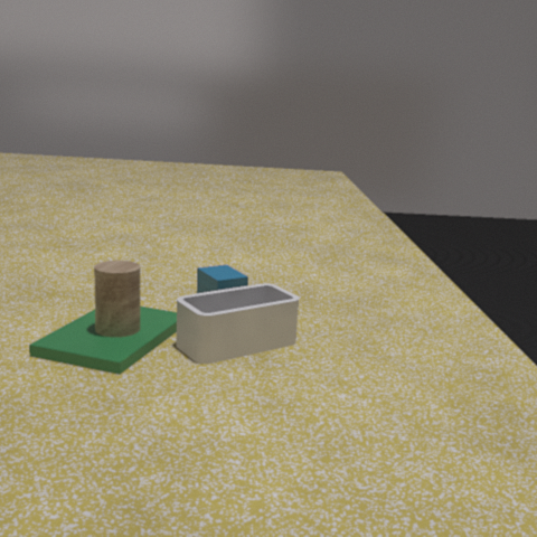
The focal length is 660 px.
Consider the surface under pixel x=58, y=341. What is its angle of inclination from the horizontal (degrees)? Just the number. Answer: 0
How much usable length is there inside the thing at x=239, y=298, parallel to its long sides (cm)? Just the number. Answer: 7.7
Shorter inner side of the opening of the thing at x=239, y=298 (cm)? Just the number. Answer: 3.6
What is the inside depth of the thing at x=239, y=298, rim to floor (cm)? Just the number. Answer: 3.2
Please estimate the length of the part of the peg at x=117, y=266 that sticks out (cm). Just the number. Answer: 4.8
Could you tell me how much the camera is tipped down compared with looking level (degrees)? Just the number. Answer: 16
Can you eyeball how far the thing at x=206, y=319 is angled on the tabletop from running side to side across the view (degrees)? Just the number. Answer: 34
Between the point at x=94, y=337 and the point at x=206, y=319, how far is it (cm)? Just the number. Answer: 8.5
